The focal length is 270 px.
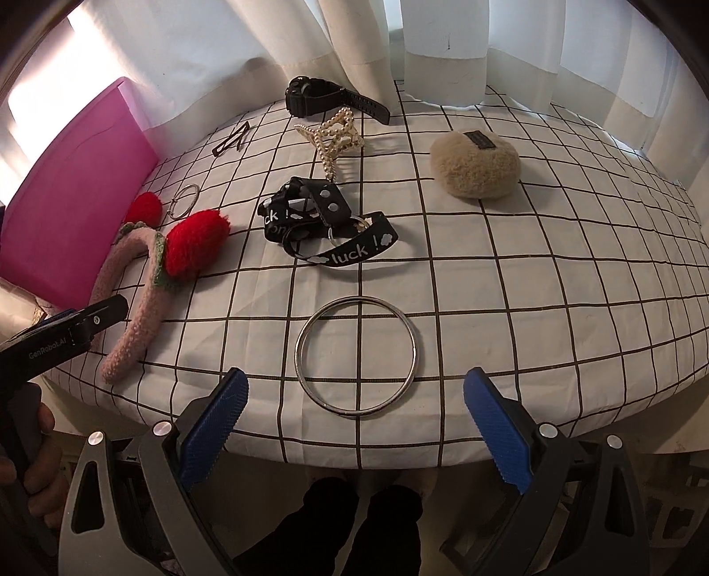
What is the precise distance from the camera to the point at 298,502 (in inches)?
27.78

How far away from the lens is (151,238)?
7.52 inches

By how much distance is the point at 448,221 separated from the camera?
0.179m

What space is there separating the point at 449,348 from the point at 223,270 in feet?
0.561

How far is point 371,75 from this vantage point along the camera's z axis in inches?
8.04

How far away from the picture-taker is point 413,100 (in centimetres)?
25.8

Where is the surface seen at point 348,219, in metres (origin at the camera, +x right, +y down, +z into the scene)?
(-0.005, -0.058, 0.187)

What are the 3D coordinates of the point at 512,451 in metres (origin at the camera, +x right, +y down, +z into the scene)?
(0.048, 0.046, 0.064)

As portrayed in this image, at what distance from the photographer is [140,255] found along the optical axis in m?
0.231

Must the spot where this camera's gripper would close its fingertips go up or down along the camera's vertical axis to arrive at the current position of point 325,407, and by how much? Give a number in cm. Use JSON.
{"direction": "down", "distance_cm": 2.2}

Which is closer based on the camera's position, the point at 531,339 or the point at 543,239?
the point at 531,339

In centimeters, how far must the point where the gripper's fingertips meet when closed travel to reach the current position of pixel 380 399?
2.4

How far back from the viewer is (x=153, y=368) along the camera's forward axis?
17.1 centimetres

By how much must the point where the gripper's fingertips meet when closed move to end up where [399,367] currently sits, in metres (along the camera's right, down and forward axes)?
(0.023, 0.000, 0.017)

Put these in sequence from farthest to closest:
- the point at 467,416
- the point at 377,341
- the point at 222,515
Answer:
the point at 222,515
the point at 377,341
the point at 467,416

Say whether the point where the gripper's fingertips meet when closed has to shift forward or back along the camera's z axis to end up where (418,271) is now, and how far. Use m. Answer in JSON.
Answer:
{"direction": "forward", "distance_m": 0.039}

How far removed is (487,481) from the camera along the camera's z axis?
65.1cm

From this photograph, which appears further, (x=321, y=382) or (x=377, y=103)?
(x=377, y=103)

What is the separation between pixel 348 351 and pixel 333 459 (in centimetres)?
6.4

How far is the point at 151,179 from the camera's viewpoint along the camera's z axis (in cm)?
30.5

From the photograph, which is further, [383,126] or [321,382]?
[383,126]

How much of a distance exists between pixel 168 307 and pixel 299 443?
0.154m

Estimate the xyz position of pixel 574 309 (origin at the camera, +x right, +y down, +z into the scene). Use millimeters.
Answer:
(146, 6, 138)

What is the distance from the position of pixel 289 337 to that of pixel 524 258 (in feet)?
0.539

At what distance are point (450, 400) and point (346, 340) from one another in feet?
0.223

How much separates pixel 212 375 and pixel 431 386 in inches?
5.49

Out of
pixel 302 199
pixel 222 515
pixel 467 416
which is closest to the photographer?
pixel 467 416
